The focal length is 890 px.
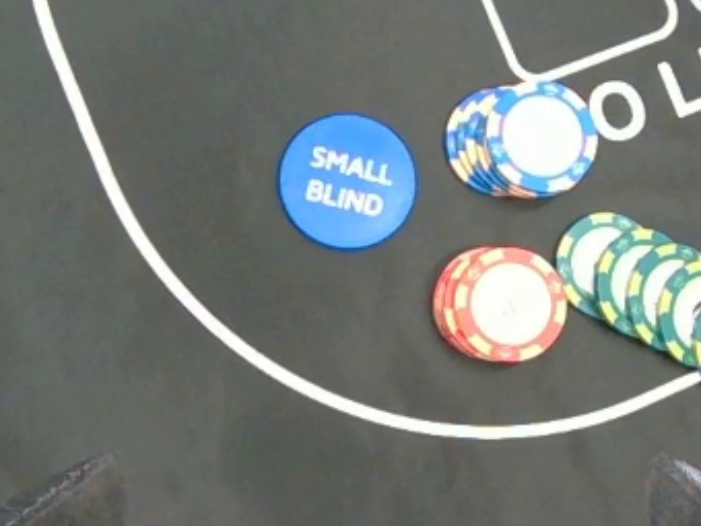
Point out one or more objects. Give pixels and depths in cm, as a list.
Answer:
- blue button (347, 182): 32.1 cm

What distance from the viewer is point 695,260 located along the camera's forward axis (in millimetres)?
317

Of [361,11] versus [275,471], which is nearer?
[275,471]

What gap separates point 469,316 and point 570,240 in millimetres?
52

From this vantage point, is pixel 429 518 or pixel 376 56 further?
pixel 376 56

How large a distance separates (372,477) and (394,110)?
13.3 centimetres

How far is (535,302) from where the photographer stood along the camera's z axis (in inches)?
12.01

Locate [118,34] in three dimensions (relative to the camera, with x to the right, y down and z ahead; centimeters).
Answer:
(-8.1, -8.0, 32.9)

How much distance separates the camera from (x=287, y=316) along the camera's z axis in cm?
31.7

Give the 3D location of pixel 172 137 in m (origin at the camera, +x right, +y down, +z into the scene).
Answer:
(-0.062, -0.044, 0.324)

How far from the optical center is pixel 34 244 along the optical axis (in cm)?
31.6

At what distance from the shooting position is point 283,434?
311 millimetres

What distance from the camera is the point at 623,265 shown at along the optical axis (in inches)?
12.40

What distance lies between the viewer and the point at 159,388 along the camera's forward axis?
12.25 inches

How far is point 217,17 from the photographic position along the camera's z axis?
13.04 inches

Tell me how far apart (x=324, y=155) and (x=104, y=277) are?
88mm

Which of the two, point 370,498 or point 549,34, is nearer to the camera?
point 370,498

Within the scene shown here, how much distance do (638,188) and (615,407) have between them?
0.083 metres
